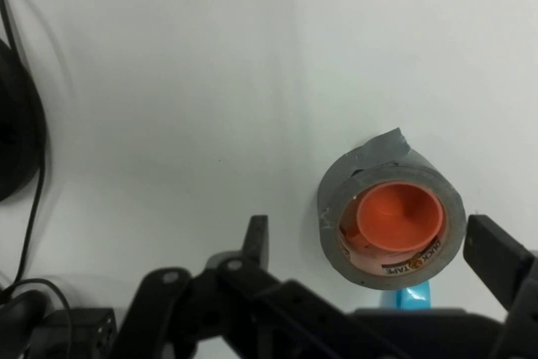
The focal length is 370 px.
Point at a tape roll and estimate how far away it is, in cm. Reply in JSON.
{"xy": [383, 265], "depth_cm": 27.5}
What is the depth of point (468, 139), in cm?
28.6
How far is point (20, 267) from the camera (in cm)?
33.2
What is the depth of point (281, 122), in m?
0.282
